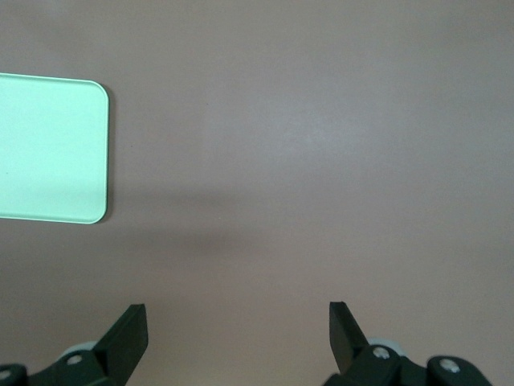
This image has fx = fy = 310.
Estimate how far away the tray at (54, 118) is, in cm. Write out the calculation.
True span ≈ 26.5 cm
Opposite edges: (54, 78), (54, 220)
Span in pixels = 220 − 78 = 142 px
Depth = focal length × true span / span in pixels = 310 × 26.5 / 142 = 57.9 cm
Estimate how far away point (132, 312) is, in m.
0.138
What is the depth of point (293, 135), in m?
0.584
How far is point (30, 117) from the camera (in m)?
0.571
